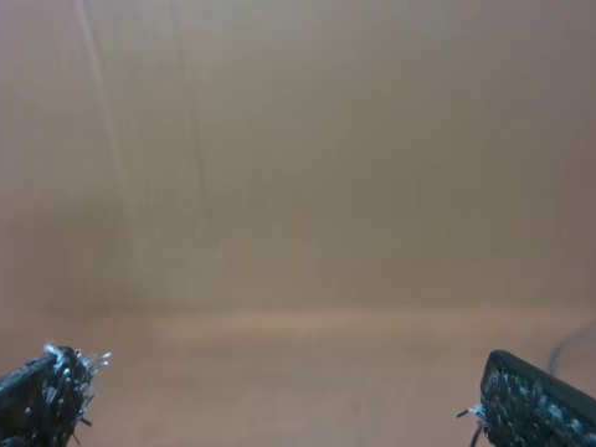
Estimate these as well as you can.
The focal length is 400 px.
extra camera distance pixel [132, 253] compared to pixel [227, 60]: 0.15 metres.
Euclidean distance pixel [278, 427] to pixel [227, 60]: 0.49 metres.
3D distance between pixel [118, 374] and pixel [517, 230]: 0.65 metres.
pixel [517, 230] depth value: 0.62 metres.
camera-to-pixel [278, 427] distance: 0.50 metres.
